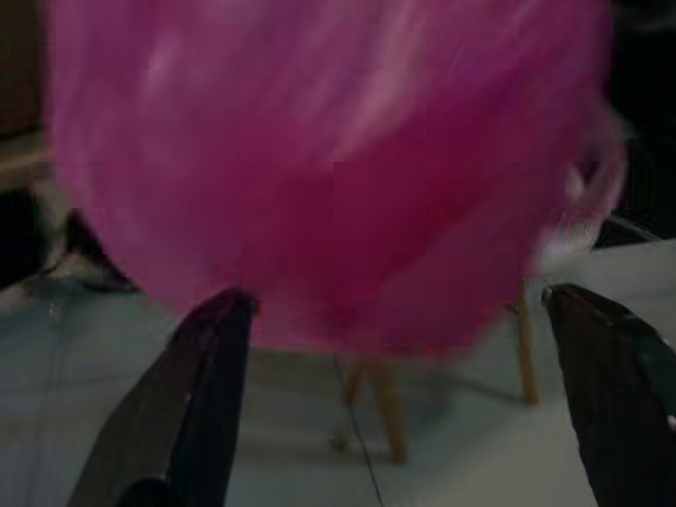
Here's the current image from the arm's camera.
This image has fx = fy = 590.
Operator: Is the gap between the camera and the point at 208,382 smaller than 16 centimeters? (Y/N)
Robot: Y
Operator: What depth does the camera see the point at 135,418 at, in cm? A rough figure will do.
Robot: Looks like 8 centimeters.
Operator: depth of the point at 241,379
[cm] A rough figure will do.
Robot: That's 10 centimeters.
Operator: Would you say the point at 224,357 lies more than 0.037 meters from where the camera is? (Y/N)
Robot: Y
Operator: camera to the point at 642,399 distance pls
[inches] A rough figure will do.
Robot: It's 3 inches away.
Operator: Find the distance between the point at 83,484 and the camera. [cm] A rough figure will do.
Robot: 7 centimeters from the camera.
